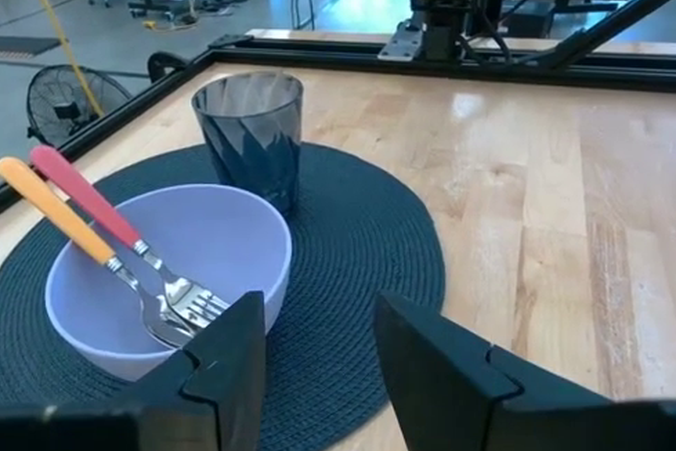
(1) From the wrist camera's point of view, how high or low is the utensil at pixel x=165, y=325 relative to the gripper's aim?
Solution: Down 10 cm.
(2) From the wrist camera's point of view, how high or low is the cup at pixel x=266, y=127 relative to the gripper's aim?
Solution: Up 1 cm.
(3) I need the distance between the fingertips and the orange handle at pixel x=11, y=168.
Solution: 25 cm.
(4) how far is the red handle at pixel x=47, y=159 in front of gripper along the direction its pointing
Solution: 20 cm.
(5) hmm, the utensil at pixel x=165, y=325... left of my hand or right?
Solution: Left.
